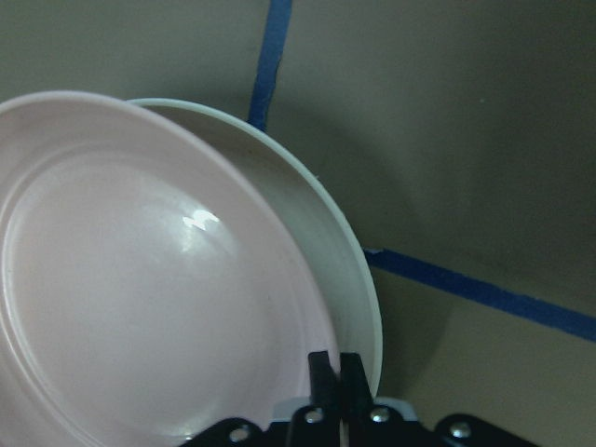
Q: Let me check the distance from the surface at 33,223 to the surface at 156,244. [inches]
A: 2.2 inches
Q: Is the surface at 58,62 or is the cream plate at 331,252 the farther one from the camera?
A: the surface at 58,62
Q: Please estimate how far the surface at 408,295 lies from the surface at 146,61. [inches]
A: 6.5 inches
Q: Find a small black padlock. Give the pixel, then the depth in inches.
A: not in view
